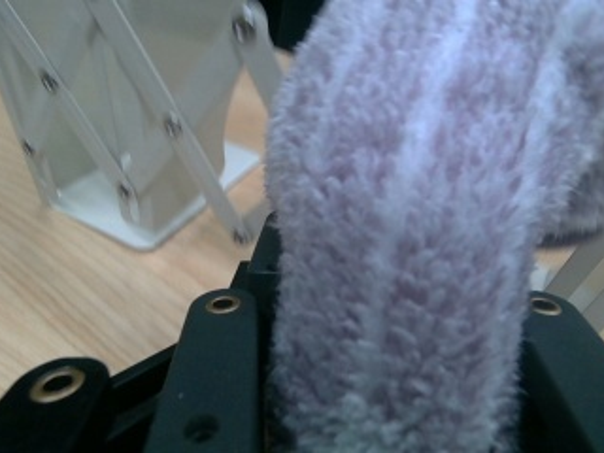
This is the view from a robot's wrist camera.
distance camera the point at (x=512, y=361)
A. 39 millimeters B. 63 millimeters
B

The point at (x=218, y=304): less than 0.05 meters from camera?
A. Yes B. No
B

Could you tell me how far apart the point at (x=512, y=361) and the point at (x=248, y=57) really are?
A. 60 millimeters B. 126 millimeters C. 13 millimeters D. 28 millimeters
B

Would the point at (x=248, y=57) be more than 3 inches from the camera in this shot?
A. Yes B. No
A

